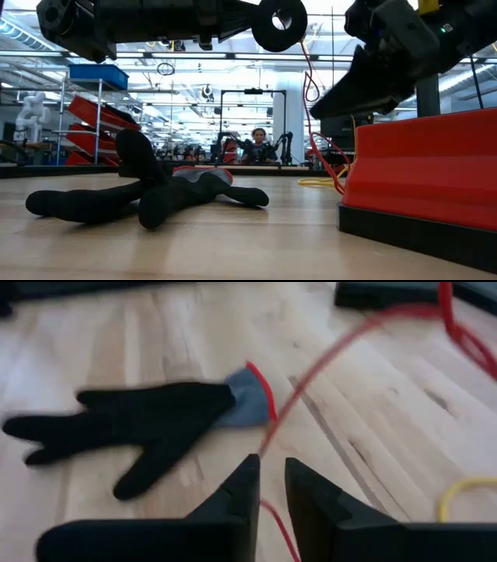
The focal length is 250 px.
[request] The black glove at (x=125, y=434) within 20 centimeters of the fingers' ends?
[reply] Yes.
